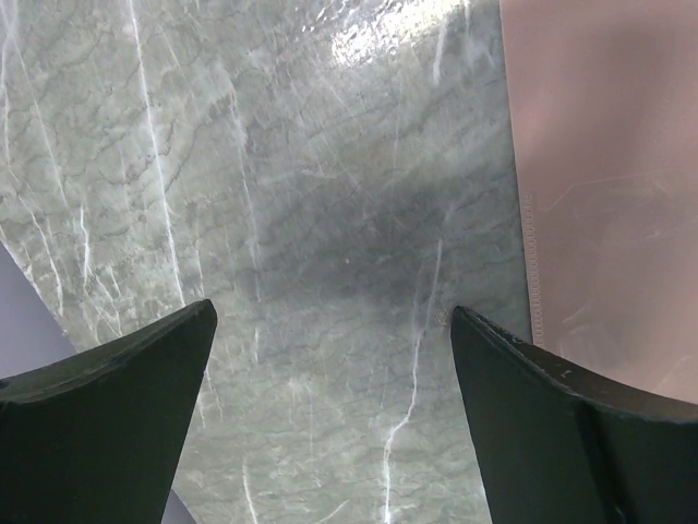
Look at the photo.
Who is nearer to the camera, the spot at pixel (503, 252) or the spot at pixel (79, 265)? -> the spot at pixel (503, 252)
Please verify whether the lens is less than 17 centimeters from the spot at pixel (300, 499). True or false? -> false
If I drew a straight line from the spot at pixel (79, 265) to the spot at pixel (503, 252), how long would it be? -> about 18.4 centimeters
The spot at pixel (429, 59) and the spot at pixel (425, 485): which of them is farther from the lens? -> the spot at pixel (425, 485)
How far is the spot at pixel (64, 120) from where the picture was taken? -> about 16.2 centimeters
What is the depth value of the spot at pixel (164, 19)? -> about 13.5 centimeters
